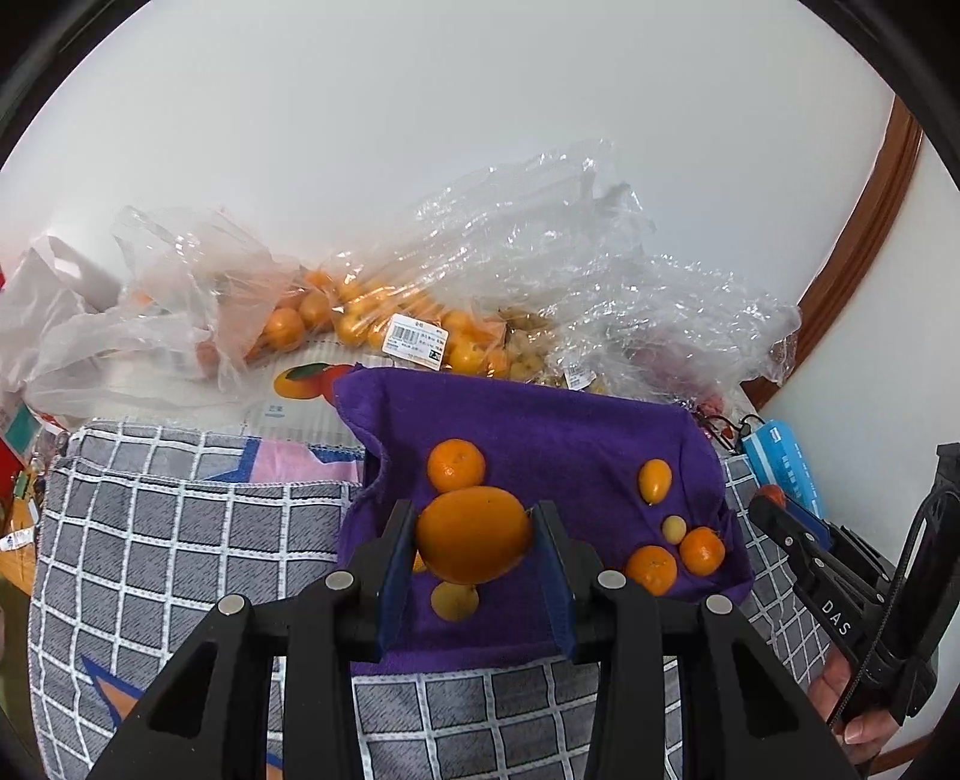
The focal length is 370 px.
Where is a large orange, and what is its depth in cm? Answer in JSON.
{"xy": [474, 534], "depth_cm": 9.9}
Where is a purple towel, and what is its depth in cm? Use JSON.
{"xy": [575, 450], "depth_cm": 32.1}
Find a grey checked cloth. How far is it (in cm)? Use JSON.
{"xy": [451, 726], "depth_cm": 16.3}
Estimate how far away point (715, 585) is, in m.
0.257
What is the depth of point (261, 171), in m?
0.254
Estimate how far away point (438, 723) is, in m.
0.163
